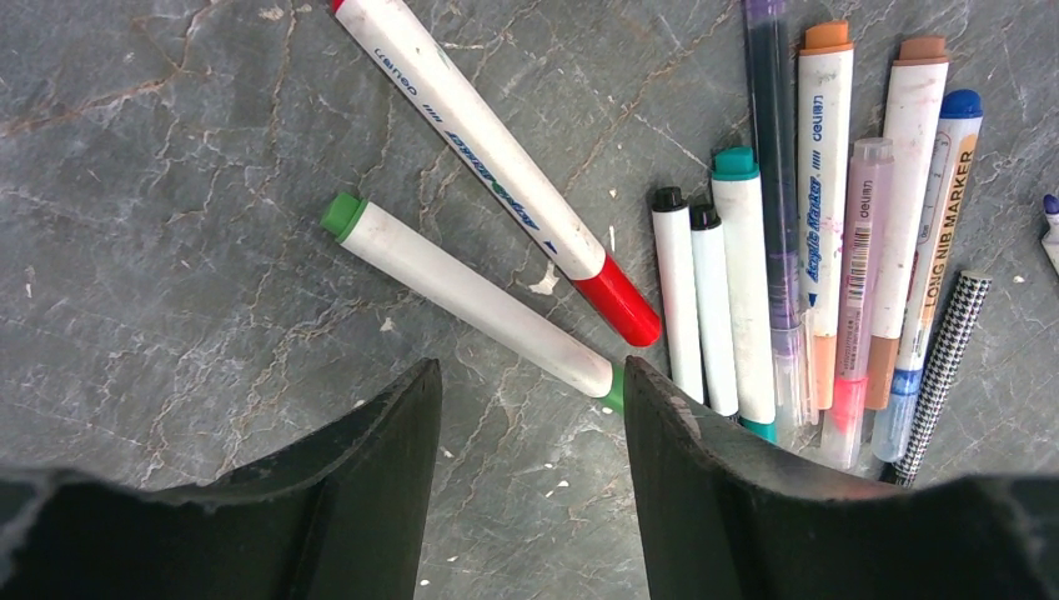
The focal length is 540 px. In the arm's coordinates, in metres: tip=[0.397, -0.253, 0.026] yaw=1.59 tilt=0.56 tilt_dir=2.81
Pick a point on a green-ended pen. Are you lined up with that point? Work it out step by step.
Green-ended pen: at (475, 294)
Spot straight below the gripper: (527, 360)
Gap right in the image ≈ -0.015 m
Gap up in the image ≈ 0.022 m
Image right, in the arm's axes = (cos(yaw), sin(yaw)) = (cos(1.59), sin(1.59)) = (-0.019, 1.000)
Image up, in the arm's axes = (-sin(yaw), cos(yaw)) = (-1.000, -0.019)
Move = gap right · image right + gap up · image up = -0.015 · (-0.019, 1.000) + 0.022 · (-1.000, -0.019) = (-0.022, -0.015) m
Target = tip + move = (0.397, -0.253) + (-0.022, -0.015) = (0.375, -0.268) m
Distance to move = √((-0.022)² + (-0.015)²) = 0.027 m
Lined up (within 0.02 m)? 0.027 ≥ 0.02, so no
